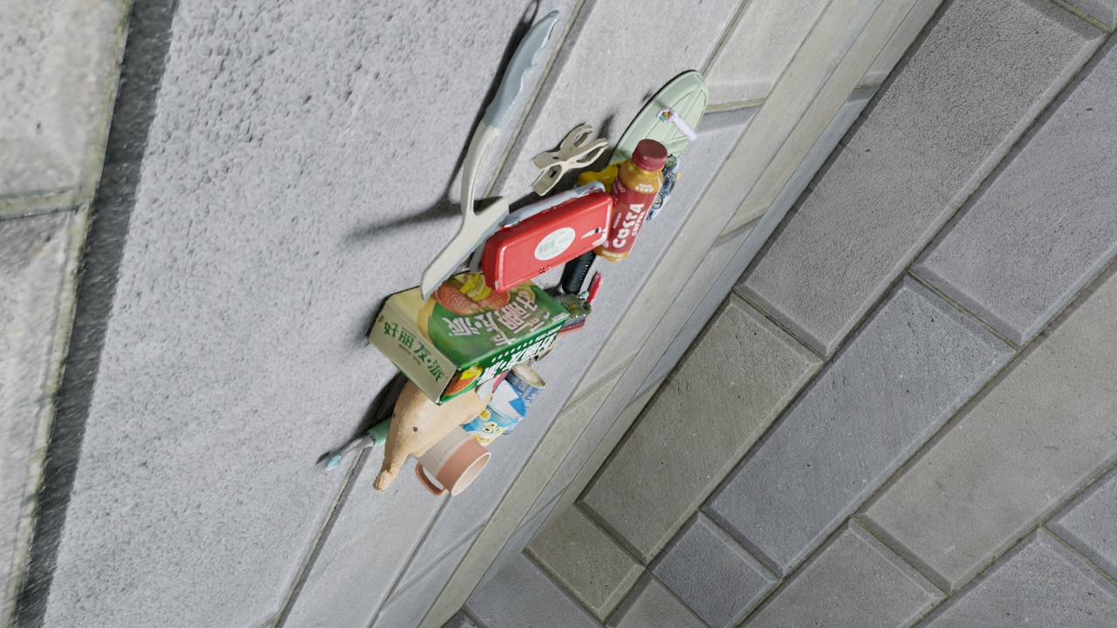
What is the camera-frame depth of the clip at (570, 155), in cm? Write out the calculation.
Edge pixels: (533, 191), (605, 138)
Physical span across the line of sight ≈ 10.3 cm
Span in pixels = √((605 − 533)² + (191 − 138)²) = 89 px
Focal length ≈ 800 px
Distance from the camera = focal length × physical span ÷ span in pixels = 800 × 10.3 ÷ 89 = 92.6 cm
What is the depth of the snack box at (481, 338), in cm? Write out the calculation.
Edge pixels: (390, 362), (541, 288)
Physical span across the line of sight ≈ 19.4 cm
Span in pixels = √((541 − 390)² + (362 − 288)²) = 168 px
Distance from the camera = focal length × physical span ÷ span in pixels = 800 × 19.4 ÷ 168 = 92.4 cm
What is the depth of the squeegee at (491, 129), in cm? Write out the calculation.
Edge pixels: (547, 14), (454, 272)
Physical span across the line of sight ≈ 25.4 cm
Span in pixels = √((547 − 454)² + (272 − 14)²) = 274 px
Distance from the camera = focal length × physical span ÷ span in pixels = 800 × 25.4 ÷ 274 = 74.2 cm
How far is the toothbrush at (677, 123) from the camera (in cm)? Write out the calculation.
Edge pixels: (659, 111), (697, 136)
Physical span across the line of sight ≈ 6.3 cm
Span in pixels = √((697 − 659)² + (136 − 111)²) = 45 px
Distance from the camera = focal length × physical span ÷ span in pixels = 800 × 6.3 ÷ 45 = 112.0 cm
